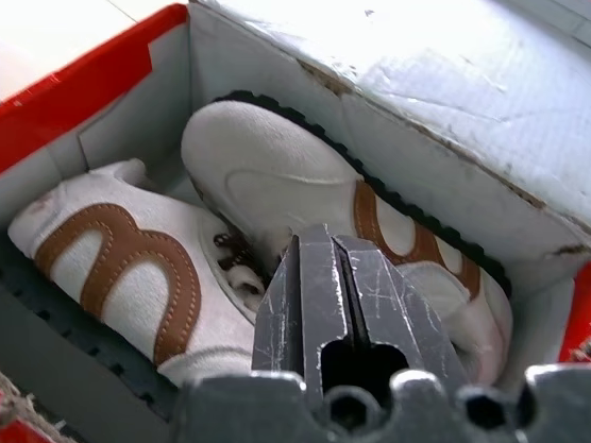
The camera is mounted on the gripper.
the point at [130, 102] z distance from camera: 166 millimetres
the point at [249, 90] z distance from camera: 171 millimetres
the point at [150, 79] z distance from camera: 168 millimetres
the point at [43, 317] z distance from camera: 130 millimetres
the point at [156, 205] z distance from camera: 151 millimetres
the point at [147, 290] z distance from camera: 131 millimetres
